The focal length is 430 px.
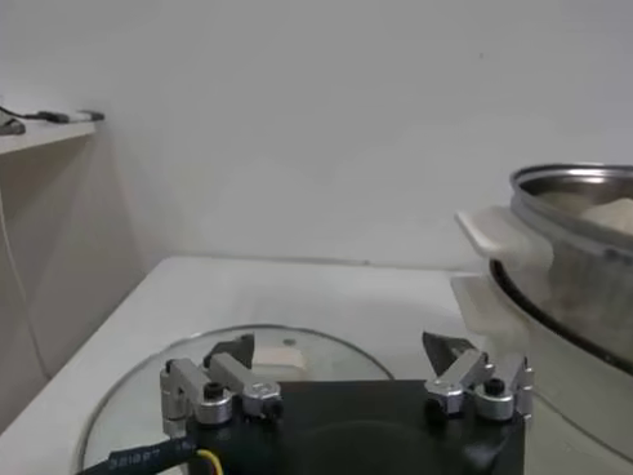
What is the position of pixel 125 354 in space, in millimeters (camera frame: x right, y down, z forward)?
(-207, 126, 456)

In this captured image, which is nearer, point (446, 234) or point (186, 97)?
point (186, 97)

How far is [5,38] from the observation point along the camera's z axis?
0.604m

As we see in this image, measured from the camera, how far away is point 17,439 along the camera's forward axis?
1.142 ft

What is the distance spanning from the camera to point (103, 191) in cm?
67.3

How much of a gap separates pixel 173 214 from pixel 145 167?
0.084 m

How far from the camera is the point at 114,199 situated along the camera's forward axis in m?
0.677

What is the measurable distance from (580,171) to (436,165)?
247 millimetres

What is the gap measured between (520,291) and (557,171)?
16.2cm

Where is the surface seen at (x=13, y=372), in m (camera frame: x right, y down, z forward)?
(-0.580, 0.257, 0.799)

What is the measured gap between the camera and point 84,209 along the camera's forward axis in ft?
2.246

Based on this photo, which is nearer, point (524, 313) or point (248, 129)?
point (524, 313)

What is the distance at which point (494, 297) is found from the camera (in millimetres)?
318

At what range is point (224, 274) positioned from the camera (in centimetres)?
64.3

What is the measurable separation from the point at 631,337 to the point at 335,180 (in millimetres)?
470

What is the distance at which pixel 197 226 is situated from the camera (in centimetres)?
68.6

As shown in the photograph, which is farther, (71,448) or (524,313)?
(71,448)

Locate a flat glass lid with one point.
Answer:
(148,386)
